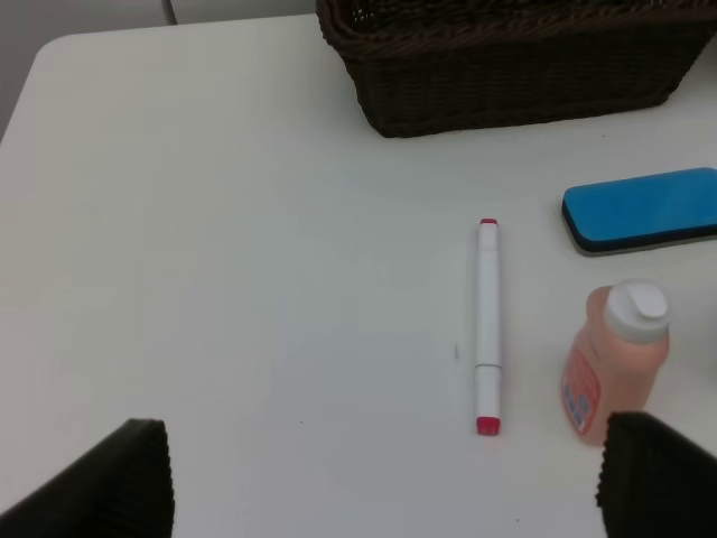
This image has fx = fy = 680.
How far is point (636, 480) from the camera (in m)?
0.107
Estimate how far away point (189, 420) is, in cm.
39.3
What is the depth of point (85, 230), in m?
0.491
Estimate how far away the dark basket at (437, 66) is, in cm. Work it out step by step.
Actual span ≈ 24.9 cm
Edges: (346, 68), (689, 68)
Apparent span = 689 - 346 = 343 px
Depth = focal length * actual span / apparent span = 680 * 24.9 / 343 = 49.4 cm
